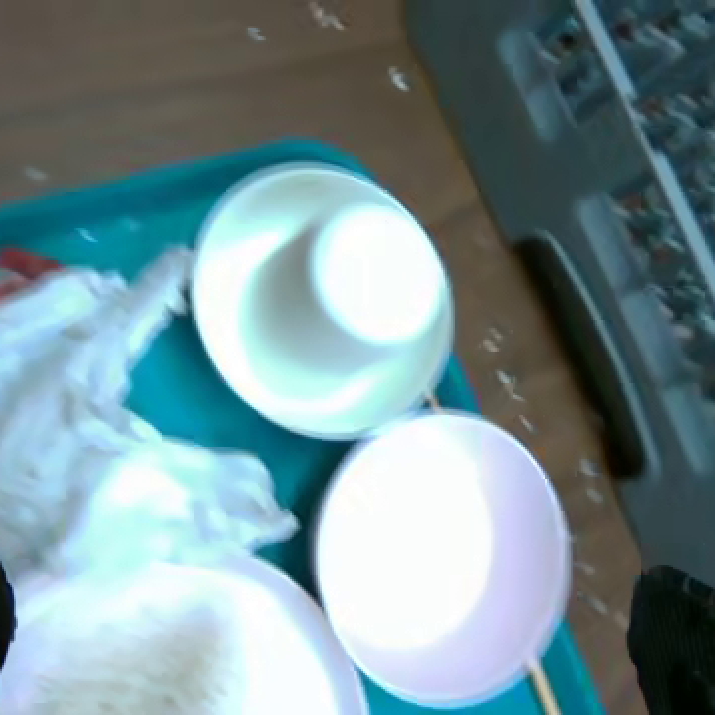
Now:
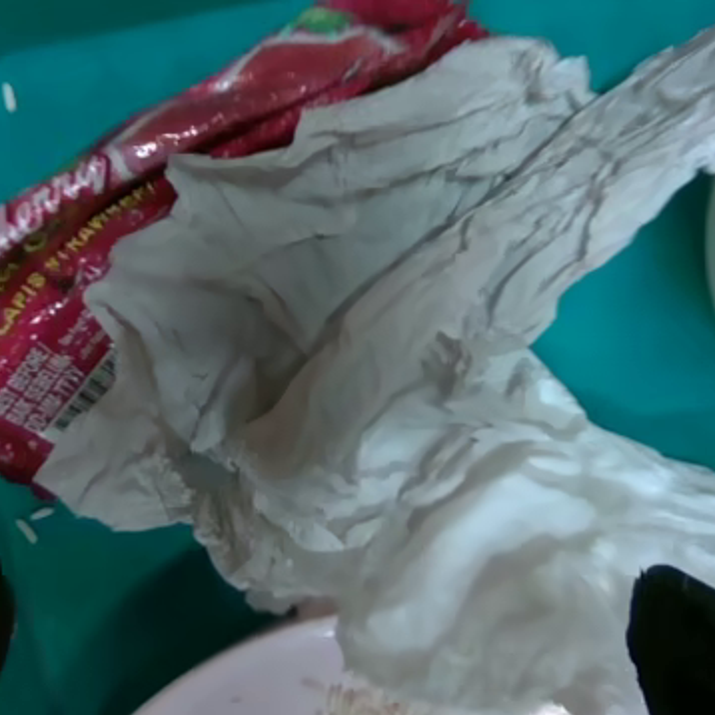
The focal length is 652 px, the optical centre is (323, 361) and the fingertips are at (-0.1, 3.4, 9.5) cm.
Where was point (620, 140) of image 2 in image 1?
[134, 304]
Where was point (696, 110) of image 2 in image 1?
[158, 286]
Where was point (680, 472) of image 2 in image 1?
[216, 453]
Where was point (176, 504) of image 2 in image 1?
out of view
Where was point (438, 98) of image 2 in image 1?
[47, 297]
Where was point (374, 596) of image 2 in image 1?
[58, 536]
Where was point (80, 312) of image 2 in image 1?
out of view
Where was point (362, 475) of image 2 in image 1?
[43, 481]
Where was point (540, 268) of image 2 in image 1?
[111, 363]
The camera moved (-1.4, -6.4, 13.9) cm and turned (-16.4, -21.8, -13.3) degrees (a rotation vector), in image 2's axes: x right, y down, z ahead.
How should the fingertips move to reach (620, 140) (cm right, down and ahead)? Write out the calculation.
In image 1: (134, 304)
Lens distortion: small
With the camera's turn undone = (134, 304) rotated by (16.4, 21.8, 13.3) degrees = (424, 95)
Disparity in x = 424 - 620 = -196 px
Pixels from centre = 424 - 323 = 101 px
Depth = (focal length * move right - pixels from centre * move ahead) / disparity = (652 * (-1.4) - 101 * 13.9) / (-196) = (-912.8 - 1403.9) / (-196) = -2316.7 / (-196) = 11.8 cm
Right of the camera = (x - centre x) * depth / focal length = (620 - 323) * 11.8 / 652 = 5.4 cm
Down from the camera = (y - centre y) * depth / focal length = (140 - 361) * 11.8 / 652 = -4.0 cm
From the fingertips = (right, down, depth) - fingertips = (5.4, -4.0, 11.8) - (-0.1, 3.4, 9.5) = (5.5, -7.4, 2.3) cm
If I closed now, would that point be between the fingertips? no
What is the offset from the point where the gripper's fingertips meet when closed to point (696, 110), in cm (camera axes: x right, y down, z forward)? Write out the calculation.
In image 1: (158, 286)
Lens distortion: small
With the camera's turn undone = (158, 286) rotated by (16.4, 21.8, 13.3) degrees = (453, 78)
Disparity in x = 453 - 696 = -243 px
Pixels from centre = 453 - 323 = 130 px
Depth = (focal length * move right - pixels from centre * move ahead) / disparity = (652 * (-1.4) - 130 * 13.9) / (-243) = (-912.8 - 1807) / (-243) = -2719.8 / (-243) = 11.2 cm
Right of the camera = (x - centre x) * depth / focal length = (696 - 323) * 11.2 / 652 = 6.4 cm
Down from the camera = (y - centre y) * depth / focal length = (110 - 361) * 11.2 / 652 = -4.3 cm
From the fingertips = (right, down, depth) - fingertips = (6.4, -4.3, 11.2) - (-0.1, 3.4, 9.5) = (6.5, -7.7, 1.7) cm
If I closed now, would that point be between the fingertips? no
